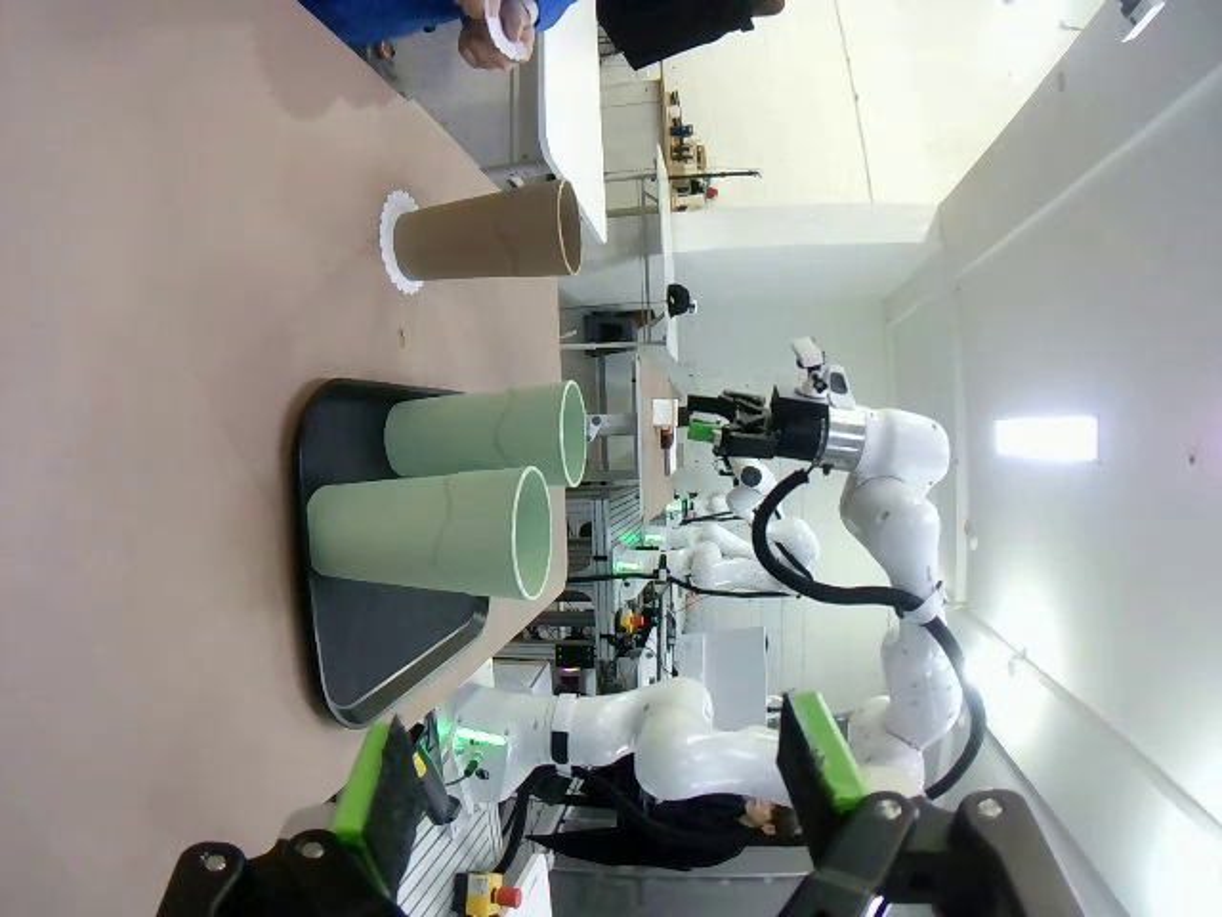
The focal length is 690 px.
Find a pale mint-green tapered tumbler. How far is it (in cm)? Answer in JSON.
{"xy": [468, 533], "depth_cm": 40.8}
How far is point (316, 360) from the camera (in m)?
0.467
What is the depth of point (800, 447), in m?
0.798
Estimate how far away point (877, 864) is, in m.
0.079
